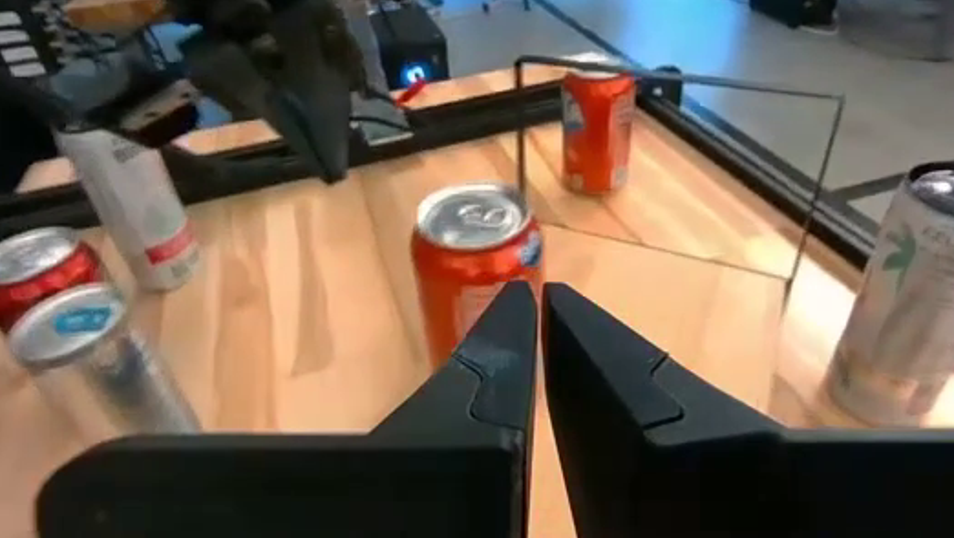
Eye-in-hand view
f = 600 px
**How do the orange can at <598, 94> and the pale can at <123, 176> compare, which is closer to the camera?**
The pale can.

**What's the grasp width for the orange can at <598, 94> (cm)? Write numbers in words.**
Six centimetres.

